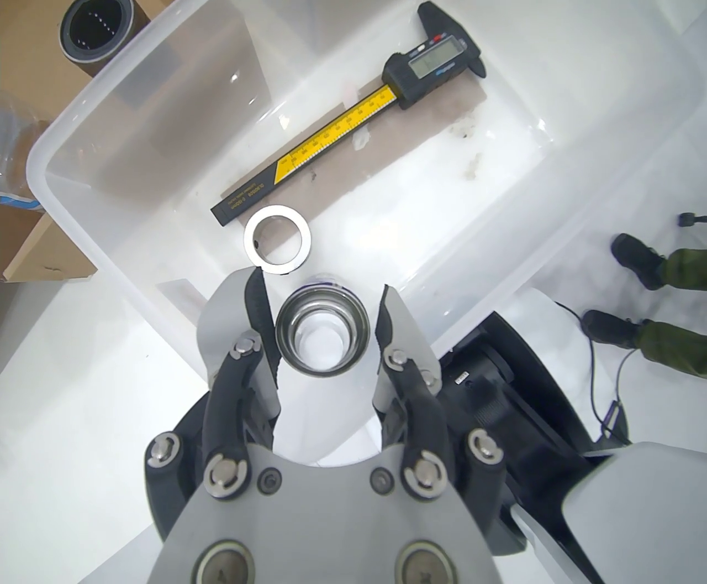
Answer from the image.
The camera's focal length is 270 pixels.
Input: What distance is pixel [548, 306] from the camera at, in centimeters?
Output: 62.6 cm
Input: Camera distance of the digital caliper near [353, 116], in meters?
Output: 0.190 m
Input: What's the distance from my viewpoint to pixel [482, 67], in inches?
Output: 7.4 in
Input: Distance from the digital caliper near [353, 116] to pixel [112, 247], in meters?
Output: 0.175 m
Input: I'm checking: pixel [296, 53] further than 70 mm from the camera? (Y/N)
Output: Y
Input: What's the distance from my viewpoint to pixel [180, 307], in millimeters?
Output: 134 mm
